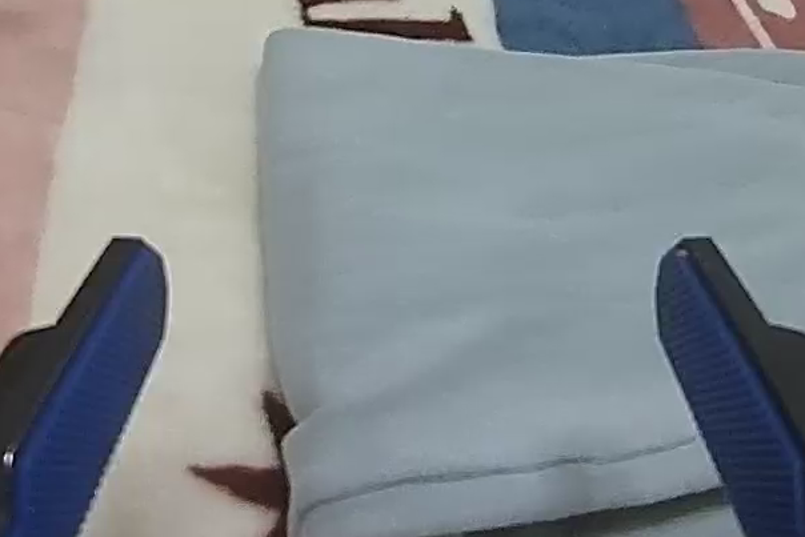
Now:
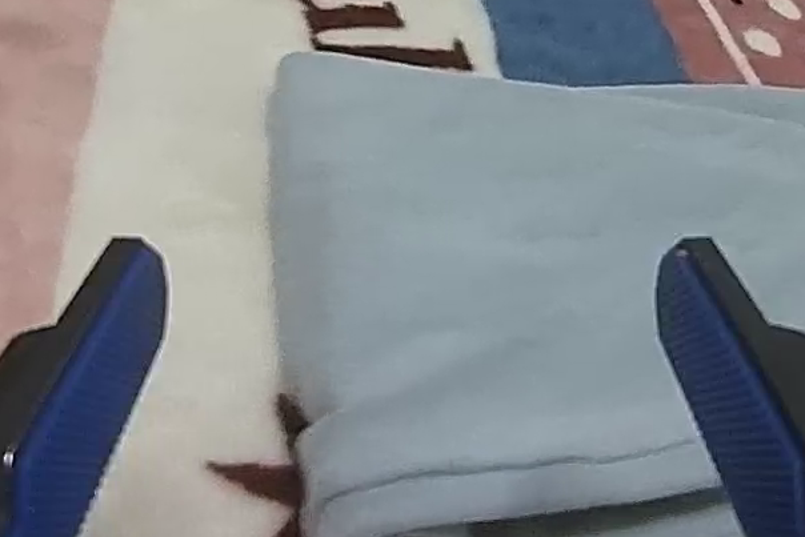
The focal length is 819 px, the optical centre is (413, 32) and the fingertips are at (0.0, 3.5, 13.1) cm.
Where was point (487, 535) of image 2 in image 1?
out of view
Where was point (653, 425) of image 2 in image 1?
[665, 420]
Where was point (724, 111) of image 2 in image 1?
[737, 76]
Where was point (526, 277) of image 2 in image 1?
[527, 259]
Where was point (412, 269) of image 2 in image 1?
[407, 253]
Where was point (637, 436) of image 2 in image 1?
[648, 432]
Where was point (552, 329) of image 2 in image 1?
[557, 312]
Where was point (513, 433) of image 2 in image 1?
[518, 429]
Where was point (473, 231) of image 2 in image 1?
[471, 211]
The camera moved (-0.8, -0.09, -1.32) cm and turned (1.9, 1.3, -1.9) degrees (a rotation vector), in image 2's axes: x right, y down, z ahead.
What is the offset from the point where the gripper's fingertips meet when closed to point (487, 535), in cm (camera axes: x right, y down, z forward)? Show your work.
Match in image 1: out of view, so can't triangulate
Estimated depth ≈ 15.3 cm
Right of the camera ≈ 1.6 cm
Down from the camera ≈ 10.9 cm
Offset = (right, down, depth) − fingertips = (1.6, 10.9, 15.3) − (0.0, 3.5, 13.1) = (1.6, 7.4, 2.2) cm
Would the fingertips close on that exact spot? no
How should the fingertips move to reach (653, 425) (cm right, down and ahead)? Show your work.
Match in image 1: (665, 420)
Lens distortion: too large to triangulate
Estimated depth ≈ 16.7 cm
Right of the camera ≈ 5.5 cm
Down from the camera ≈ 9.1 cm
Offset = (right, down, depth) − fingertips = (5.5, 9.1, 16.7) − (0.0, 3.5, 13.1) = (5.5, 5.6, 3.6) cm
Would the fingertips close on that exact spot? no
